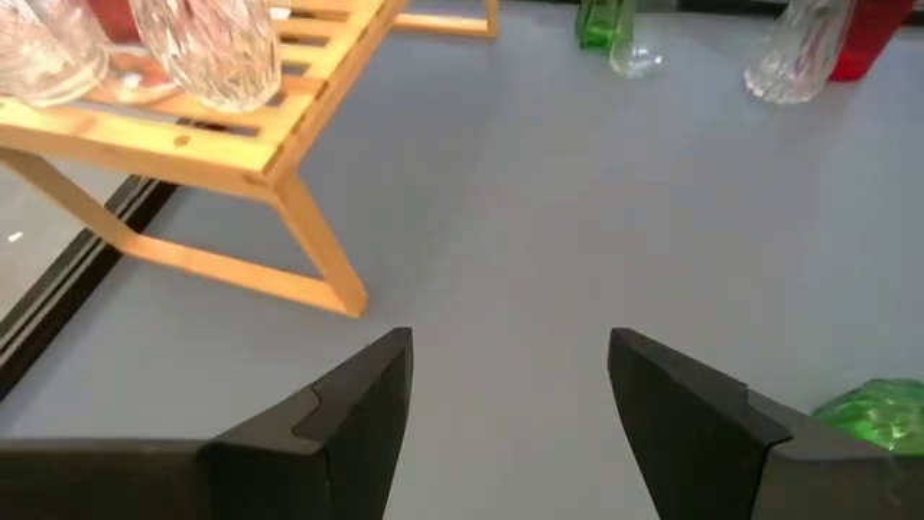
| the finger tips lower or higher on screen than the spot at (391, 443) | Higher. |
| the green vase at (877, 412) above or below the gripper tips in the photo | Below. |
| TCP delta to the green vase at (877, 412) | Right by 21.5 centimeters; down by 10.7 centimeters; forward by 11.5 centimeters. |
